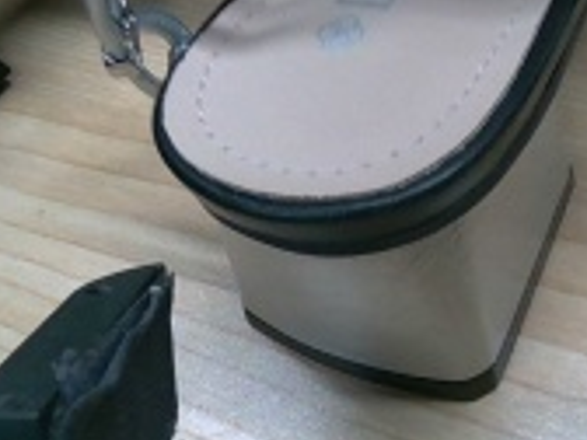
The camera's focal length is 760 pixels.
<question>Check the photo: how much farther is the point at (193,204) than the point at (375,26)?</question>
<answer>About 6.5 centimetres.</answer>
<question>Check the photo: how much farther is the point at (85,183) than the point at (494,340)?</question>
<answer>About 6.7 centimetres.</answer>
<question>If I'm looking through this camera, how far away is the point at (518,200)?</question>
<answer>About 11.3 centimetres.</answer>
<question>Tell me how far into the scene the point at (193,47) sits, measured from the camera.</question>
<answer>About 11.1 centimetres.</answer>
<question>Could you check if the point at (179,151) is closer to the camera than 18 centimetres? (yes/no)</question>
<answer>Yes.</answer>
